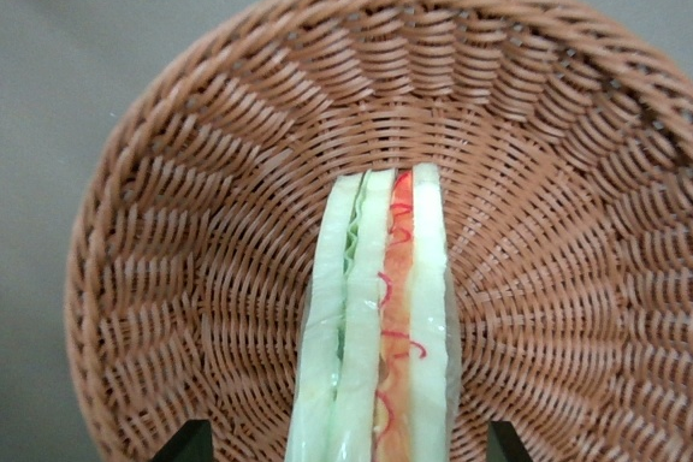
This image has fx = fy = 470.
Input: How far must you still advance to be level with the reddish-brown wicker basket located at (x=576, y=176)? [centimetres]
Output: That'd be 6.9 cm.
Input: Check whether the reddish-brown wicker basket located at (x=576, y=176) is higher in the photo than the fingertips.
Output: Yes.
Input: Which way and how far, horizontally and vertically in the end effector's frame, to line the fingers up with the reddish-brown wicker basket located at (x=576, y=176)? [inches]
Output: In the end effector's frame, pointing the fingers straight at the reddish-brown wicker basket located at (x=576, y=176) calls for a shift of 4.0 in right and 3.5 in up.
